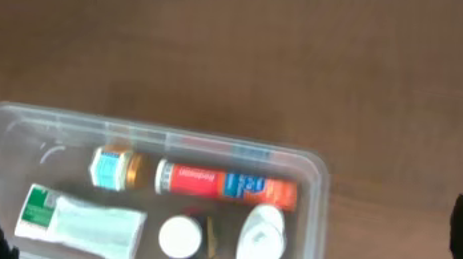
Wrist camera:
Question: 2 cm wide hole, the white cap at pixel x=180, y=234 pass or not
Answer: no

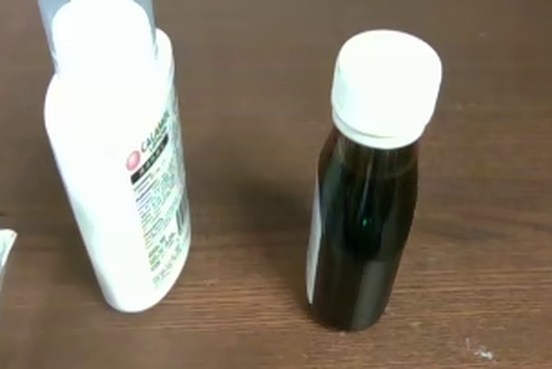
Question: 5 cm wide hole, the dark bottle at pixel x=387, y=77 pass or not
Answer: yes

